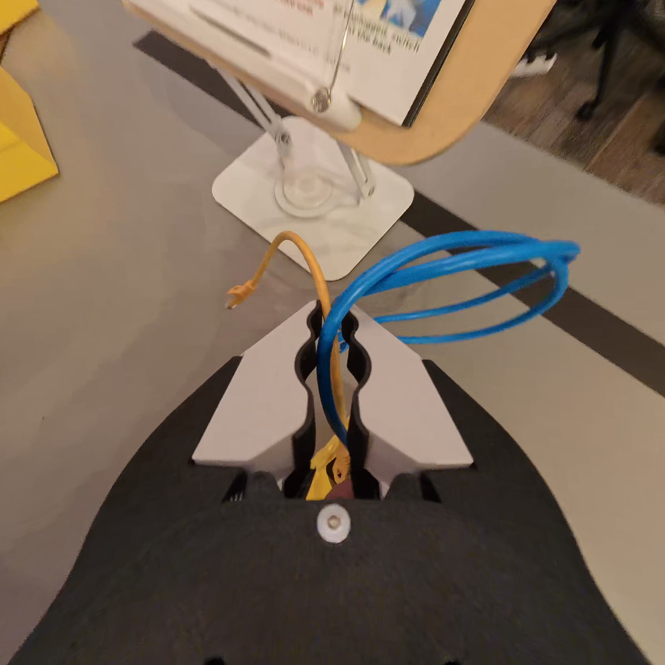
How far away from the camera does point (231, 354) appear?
1.001ft

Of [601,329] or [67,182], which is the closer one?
[601,329]

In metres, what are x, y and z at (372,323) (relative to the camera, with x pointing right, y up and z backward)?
(0.017, 0.004, -0.114)

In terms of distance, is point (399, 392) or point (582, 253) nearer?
point (399, 392)

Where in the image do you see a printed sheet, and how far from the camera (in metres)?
(359, 53), 0.151 metres

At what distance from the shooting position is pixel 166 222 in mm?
362

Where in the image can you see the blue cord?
(463, 262)

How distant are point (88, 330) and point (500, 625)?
0.42m

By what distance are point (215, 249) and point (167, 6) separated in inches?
7.84

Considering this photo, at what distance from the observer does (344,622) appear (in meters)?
0.04

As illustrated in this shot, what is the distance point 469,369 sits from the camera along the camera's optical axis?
281mm

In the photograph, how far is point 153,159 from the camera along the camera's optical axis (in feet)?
1.29

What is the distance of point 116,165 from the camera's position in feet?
1.30

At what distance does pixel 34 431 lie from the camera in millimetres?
297

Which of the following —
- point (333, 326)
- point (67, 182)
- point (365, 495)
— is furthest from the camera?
point (67, 182)

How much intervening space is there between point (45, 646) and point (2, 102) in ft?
1.93

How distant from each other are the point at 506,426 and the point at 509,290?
15.5 centimetres

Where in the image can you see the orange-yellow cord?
[309, 259]

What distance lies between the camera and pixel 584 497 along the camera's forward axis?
0.24 meters

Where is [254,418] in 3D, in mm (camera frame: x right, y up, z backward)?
(-21, -23, -73)
